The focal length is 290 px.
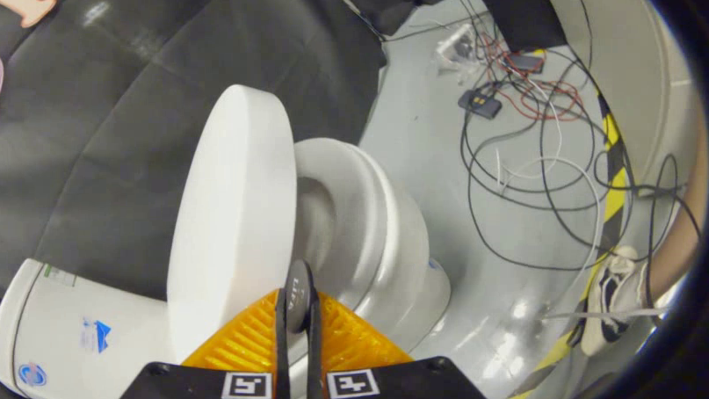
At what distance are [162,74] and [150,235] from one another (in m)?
0.443

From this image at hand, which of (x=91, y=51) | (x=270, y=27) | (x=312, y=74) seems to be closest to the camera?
(x=91, y=51)

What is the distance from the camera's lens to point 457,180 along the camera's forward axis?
582 mm

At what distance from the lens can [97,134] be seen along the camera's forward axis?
41.7 cm

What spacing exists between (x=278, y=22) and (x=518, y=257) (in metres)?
0.885

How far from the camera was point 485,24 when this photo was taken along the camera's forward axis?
0.676m

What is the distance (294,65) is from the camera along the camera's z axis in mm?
732

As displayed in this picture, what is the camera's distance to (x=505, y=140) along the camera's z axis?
53.3 cm

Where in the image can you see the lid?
[232,225]

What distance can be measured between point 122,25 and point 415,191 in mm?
830

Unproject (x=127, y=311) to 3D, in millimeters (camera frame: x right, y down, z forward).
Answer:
(-352, 223, 326)

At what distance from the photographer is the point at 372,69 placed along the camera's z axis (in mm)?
953

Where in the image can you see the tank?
[69, 339]

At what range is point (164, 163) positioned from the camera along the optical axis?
546 mm

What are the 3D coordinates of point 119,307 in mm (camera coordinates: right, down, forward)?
(-367, 215, 320)

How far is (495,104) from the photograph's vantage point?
1.868 feet

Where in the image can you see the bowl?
[378, 234]

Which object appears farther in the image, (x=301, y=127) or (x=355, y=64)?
(x=355, y=64)

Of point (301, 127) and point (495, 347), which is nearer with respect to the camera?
point (495, 347)

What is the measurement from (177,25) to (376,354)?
0.796m
